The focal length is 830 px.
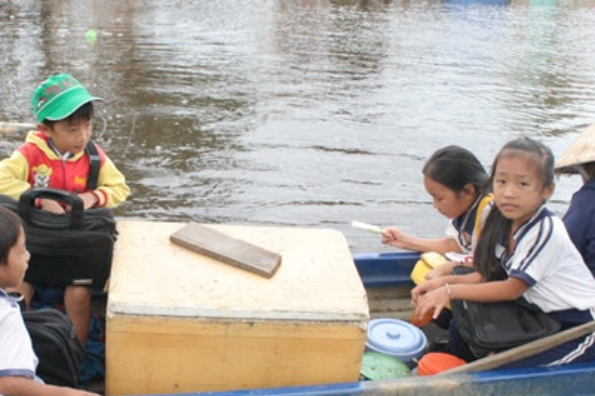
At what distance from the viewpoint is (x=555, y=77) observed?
42.5 ft

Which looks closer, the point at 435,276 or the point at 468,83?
the point at 435,276

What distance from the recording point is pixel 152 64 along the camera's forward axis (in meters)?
12.3

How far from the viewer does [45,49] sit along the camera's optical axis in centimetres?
1284

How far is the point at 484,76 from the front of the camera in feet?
42.2

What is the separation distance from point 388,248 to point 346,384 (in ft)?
10.8

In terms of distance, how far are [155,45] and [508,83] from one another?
5.68 m

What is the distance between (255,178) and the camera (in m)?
7.77

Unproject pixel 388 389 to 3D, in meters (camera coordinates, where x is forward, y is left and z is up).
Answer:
(3.46, -0.37, -0.79)

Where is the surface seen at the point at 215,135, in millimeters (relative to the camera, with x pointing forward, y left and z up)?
(8973, 885, 674)

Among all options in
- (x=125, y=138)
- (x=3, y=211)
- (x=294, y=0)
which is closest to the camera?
(x=3, y=211)

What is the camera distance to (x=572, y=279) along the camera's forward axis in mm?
3607

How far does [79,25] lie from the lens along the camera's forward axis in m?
15.3

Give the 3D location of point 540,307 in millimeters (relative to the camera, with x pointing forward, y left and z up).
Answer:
(3692, -1037, -473)

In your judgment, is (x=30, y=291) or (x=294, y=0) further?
(x=294, y=0)

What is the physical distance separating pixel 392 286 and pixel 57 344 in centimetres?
204

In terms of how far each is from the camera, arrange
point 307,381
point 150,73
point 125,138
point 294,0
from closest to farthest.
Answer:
1. point 307,381
2. point 125,138
3. point 150,73
4. point 294,0

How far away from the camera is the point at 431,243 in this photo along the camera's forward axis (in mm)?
4271

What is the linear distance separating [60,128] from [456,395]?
2.14 m

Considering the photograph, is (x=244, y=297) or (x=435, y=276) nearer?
(x=244, y=297)

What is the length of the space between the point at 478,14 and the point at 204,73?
10339 millimetres

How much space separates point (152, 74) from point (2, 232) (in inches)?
358

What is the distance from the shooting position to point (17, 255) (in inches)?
110
